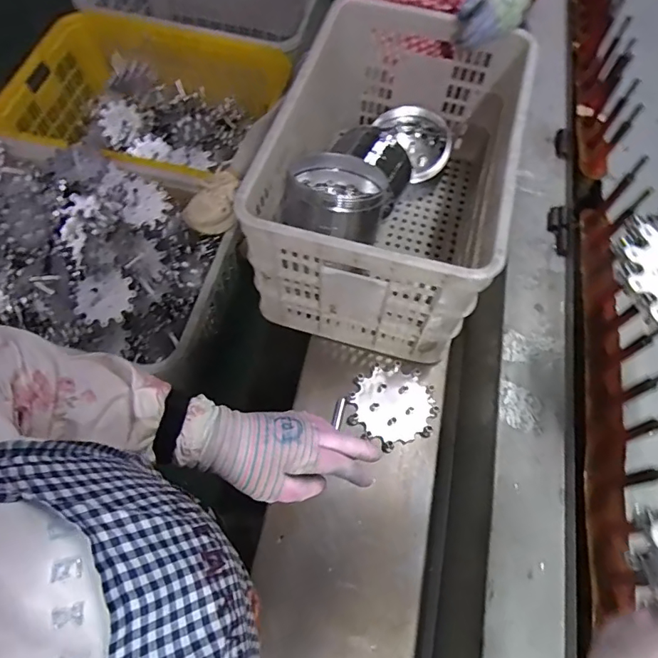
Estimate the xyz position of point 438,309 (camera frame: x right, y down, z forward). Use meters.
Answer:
(0.155, -0.028, 0.684)

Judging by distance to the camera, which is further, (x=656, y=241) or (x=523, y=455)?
(x=523, y=455)

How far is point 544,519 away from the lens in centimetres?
56.3

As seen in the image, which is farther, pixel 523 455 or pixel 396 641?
pixel 396 641

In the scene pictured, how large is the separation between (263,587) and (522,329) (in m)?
0.519

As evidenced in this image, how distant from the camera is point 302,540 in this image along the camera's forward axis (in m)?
0.713

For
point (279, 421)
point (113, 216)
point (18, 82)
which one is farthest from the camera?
point (18, 82)

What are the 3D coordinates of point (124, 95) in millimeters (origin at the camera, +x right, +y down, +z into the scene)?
(-797, -913, 1884)

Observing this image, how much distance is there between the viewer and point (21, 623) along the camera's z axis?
210 mm

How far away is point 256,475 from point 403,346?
1.435ft

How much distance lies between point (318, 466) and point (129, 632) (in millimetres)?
246

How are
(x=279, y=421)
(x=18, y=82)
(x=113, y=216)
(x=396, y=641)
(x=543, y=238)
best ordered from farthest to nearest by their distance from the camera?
(x=18, y=82), (x=113, y=216), (x=543, y=238), (x=396, y=641), (x=279, y=421)

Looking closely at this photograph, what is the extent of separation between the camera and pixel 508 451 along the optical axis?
1.977 feet

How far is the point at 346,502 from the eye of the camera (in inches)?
28.76

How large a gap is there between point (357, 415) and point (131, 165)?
1184 mm

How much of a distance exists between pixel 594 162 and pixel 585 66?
262 millimetres

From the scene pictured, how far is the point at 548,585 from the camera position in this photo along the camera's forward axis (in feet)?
1.770

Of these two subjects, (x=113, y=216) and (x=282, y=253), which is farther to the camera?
(x=113, y=216)

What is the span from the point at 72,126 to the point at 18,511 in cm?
229.8

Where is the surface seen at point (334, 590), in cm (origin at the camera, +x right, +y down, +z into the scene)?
(0.8, 37.6, 69.3)

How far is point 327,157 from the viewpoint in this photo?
2.736 feet

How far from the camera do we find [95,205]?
1358 mm

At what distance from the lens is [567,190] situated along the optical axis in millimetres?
790
